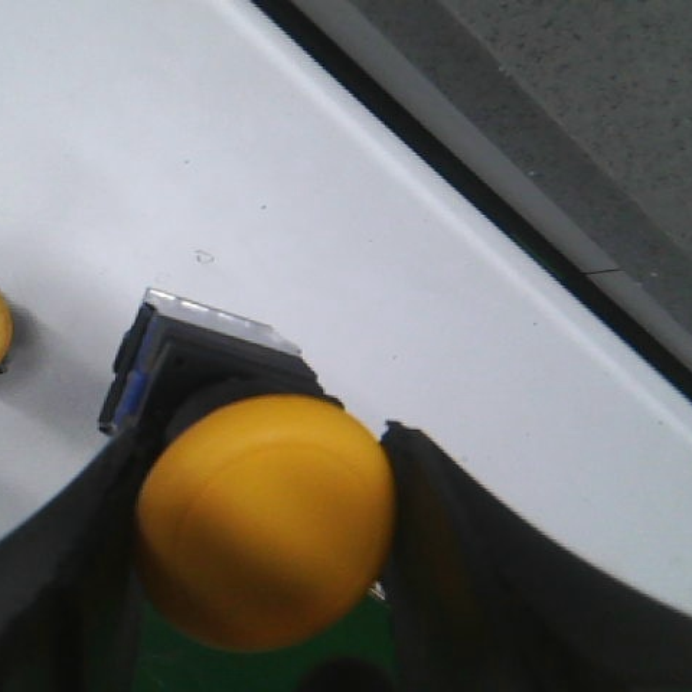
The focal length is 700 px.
[INFO] width of the yellow mushroom-head push button @ column 265, row 508 in scene (millimetres): 39
[INFO] the yellow mushroom-head push button @ column 265, row 508 distance from viewpoint (millimetres): 100
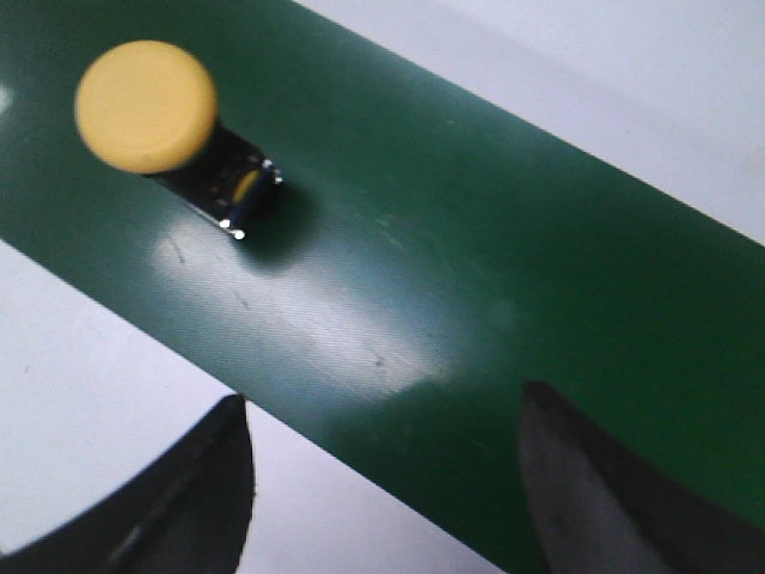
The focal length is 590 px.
[INFO] width of the yellow button in scene (millimetres): 33
[INFO] the yellow button distance from viewpoint (millimetres): 138
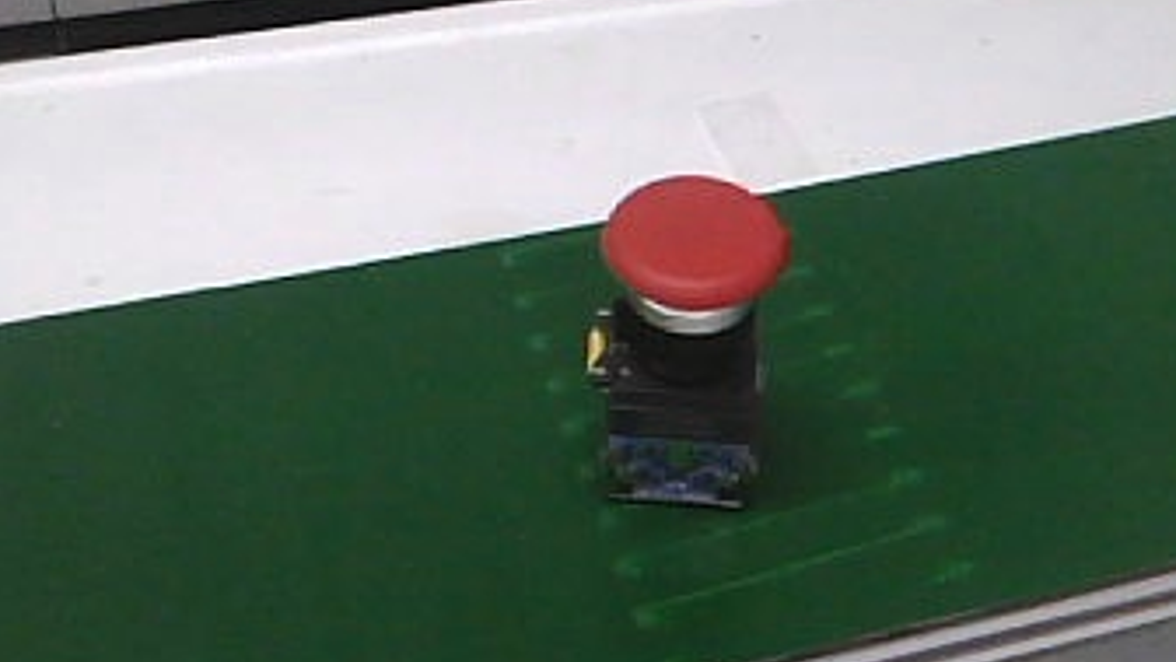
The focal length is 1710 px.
[INFO] width of the red button in scene (millimetres): 39
[INFO] the red button distance from viewpoint (millimetres): 353
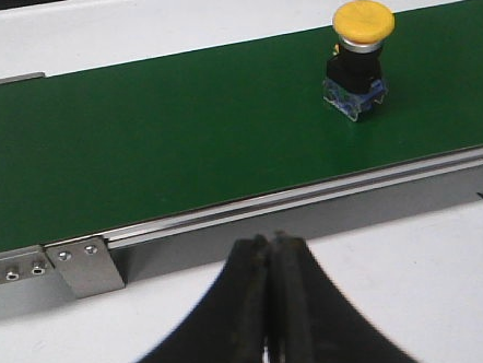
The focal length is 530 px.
[INFO] the green conveyor belt distance from viewpoint (millimetres): 361
